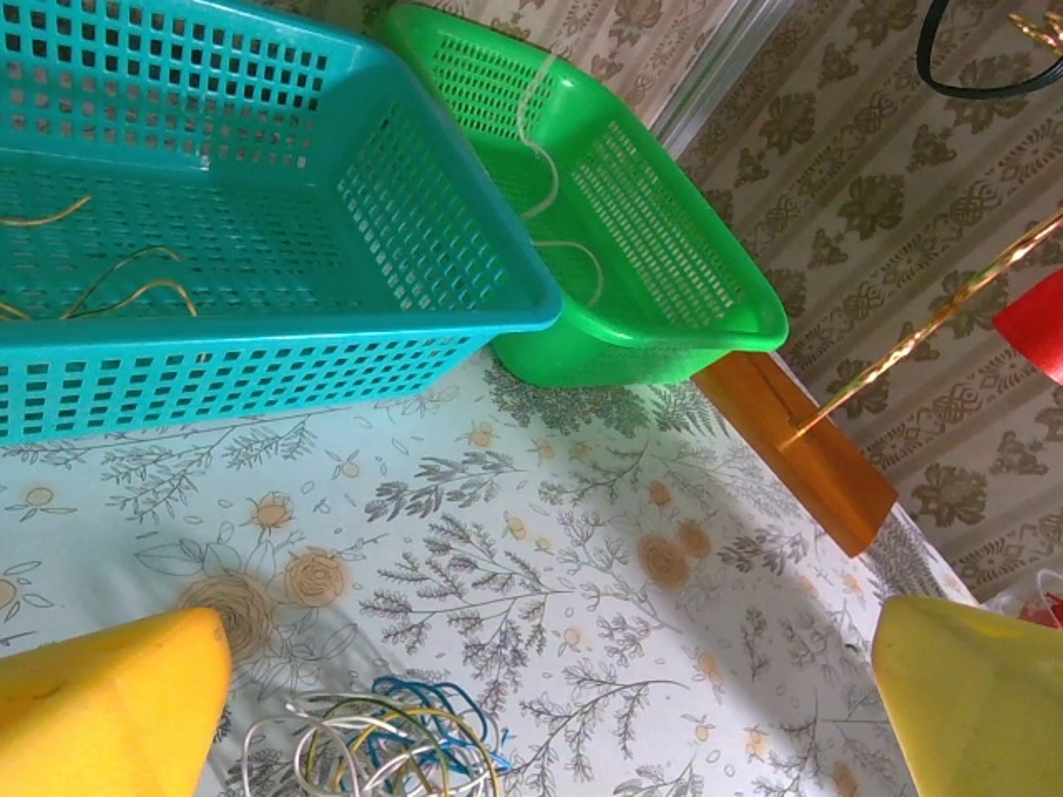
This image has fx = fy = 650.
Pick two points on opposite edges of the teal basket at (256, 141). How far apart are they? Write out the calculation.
Actual size ≈ 24.7 cm
Edges: (57, 221), (517, 221)
Apparent size = 517 - 57 = 460 px
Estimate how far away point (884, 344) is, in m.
0.690
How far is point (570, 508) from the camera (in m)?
0.406
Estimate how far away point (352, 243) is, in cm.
44.5
